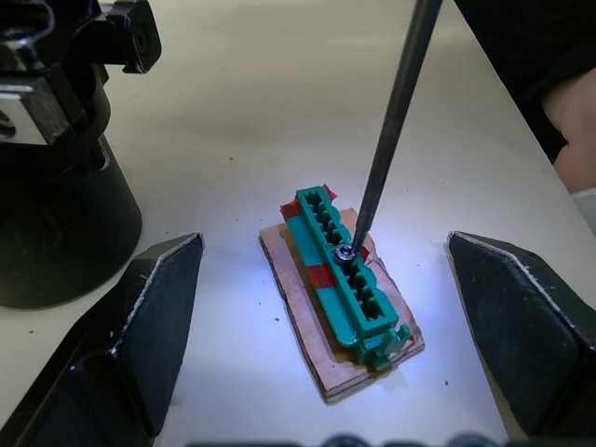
| depth of the spot at (211,374) | 8.7 cm |
| the spot at (40,253) camera range | 8.5 cm |
| real distance the small silver screw @ (345,252) to the spot at (580,254) | 7.6 cm |
| the small silver screw @ (345,252) depth from viewpoint | 8.8 cm |
